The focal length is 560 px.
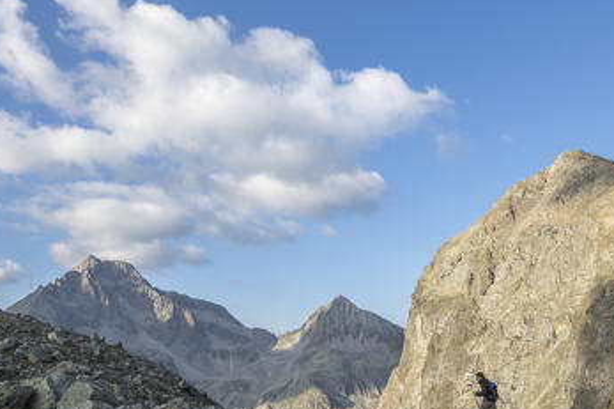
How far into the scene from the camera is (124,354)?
24039mm

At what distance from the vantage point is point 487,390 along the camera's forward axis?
20528 mm

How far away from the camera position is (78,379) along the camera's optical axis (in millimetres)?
17034

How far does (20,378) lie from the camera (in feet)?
59.8

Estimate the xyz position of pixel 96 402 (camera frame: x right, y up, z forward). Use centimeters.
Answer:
(-554, -523, 1481)

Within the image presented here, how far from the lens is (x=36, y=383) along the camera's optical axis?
651 inches

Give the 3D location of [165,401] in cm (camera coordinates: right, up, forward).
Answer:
(-471, -656, 1869)

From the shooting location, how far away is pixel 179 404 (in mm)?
15847

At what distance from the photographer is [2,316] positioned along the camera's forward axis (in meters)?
26.0

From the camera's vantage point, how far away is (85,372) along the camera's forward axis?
19208 mm

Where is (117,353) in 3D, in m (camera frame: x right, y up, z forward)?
(-8.00, -6.31, 23.86)

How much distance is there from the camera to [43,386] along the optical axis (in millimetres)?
16317
